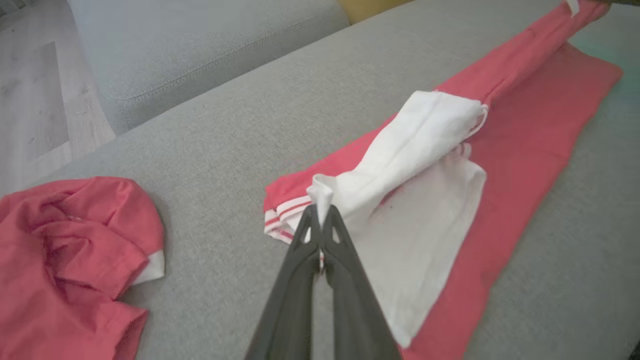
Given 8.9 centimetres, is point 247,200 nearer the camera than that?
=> no
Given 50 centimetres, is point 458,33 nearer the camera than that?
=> yes
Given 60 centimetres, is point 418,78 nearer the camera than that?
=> yes
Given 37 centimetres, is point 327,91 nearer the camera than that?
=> yes
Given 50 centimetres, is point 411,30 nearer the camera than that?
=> yes
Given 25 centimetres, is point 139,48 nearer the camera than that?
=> no
